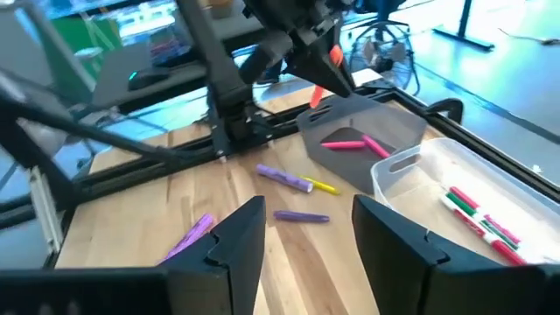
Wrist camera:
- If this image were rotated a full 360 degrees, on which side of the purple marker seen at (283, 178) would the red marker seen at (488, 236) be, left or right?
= right
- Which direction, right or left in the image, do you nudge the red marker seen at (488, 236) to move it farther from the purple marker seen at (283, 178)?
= right
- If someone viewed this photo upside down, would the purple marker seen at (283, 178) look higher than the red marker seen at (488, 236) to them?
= no
